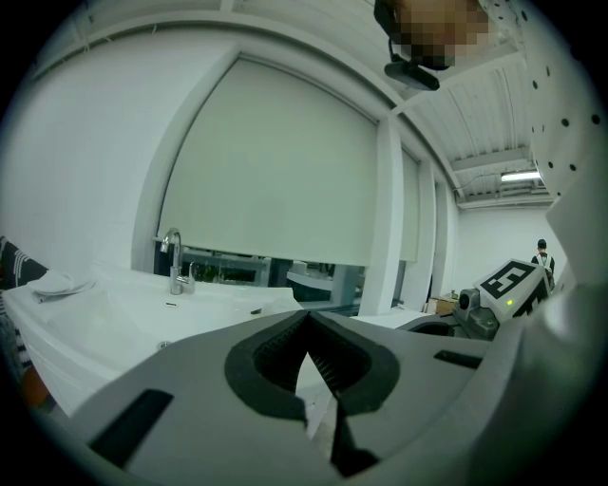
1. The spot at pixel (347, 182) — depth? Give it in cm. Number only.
105.0
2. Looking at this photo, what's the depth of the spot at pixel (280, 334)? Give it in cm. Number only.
7.9
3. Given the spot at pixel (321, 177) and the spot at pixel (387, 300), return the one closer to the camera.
spot at pixel (321, 177)
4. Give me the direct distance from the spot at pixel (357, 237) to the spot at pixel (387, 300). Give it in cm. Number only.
62.9
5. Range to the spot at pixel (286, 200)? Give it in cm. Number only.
84.6
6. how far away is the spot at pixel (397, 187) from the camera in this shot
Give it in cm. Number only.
115.8
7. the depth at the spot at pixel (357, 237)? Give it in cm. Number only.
111.5
